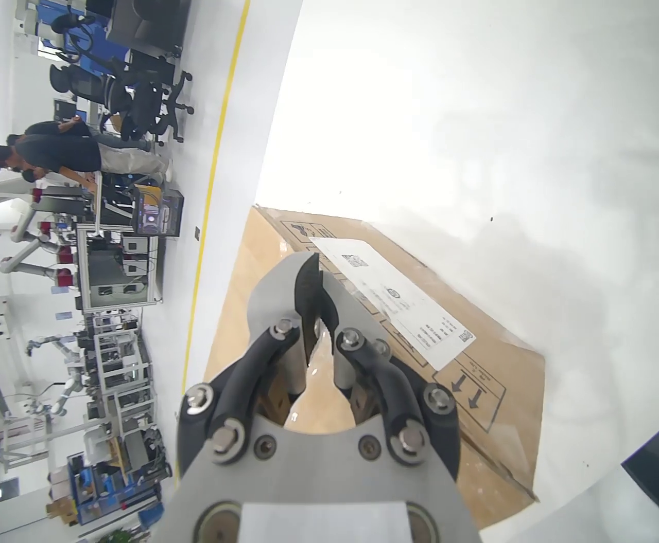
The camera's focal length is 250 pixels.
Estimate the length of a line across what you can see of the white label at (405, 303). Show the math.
Physical size ≈ 13.0 cm
Opposite edges: (341, 239), (457, 354)
Size in the image = sqrt((457 - 341)^2 + (354 - 239)^2) = 163 px
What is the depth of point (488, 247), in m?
0.232
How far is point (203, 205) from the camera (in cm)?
214.3
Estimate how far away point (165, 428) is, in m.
3.947
